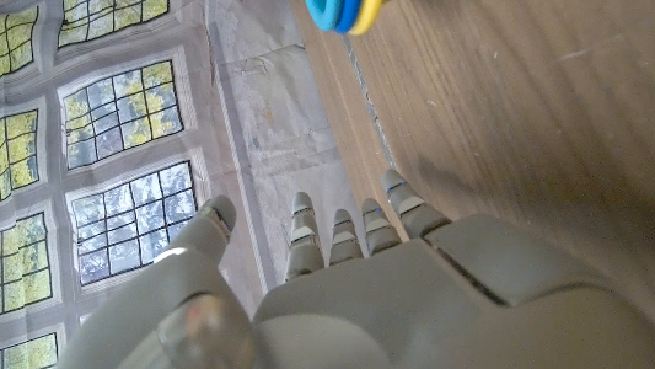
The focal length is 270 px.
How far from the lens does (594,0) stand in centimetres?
8.1

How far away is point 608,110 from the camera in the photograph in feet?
0.279

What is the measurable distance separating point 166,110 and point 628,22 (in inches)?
25.40

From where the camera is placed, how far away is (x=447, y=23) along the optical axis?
138 millimetres

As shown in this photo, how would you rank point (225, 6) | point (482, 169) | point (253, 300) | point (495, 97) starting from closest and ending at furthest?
point (495, 97), point (482, 169), point (253, 300), point (225, 6)

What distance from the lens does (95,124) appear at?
55.5 centimetres

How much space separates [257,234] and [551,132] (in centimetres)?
46.6

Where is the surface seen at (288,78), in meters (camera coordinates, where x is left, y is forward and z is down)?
(0.085, 0.576, -0.205)

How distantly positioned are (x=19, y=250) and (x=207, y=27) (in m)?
0.597

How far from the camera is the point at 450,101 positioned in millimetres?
154

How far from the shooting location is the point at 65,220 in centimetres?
51.5

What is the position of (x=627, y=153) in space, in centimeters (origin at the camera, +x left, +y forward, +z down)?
(-8.2, 8.4, -0.8)

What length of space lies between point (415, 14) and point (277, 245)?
416mm

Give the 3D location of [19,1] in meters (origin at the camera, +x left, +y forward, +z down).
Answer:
(0.772, 0.628, -0.420)

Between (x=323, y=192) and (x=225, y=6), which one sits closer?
(x=323, y=192)

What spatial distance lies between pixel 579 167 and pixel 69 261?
0.739 m

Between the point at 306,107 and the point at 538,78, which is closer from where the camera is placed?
the point at 538,78

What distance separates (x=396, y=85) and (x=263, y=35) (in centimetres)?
48.8

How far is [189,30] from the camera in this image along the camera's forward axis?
60.0 cm

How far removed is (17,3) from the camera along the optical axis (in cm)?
62.7

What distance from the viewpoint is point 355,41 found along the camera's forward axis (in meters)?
0.269

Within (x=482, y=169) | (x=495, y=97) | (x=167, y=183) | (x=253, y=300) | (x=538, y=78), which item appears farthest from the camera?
(x=167, y=183)

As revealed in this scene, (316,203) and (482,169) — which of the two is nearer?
(482,169)
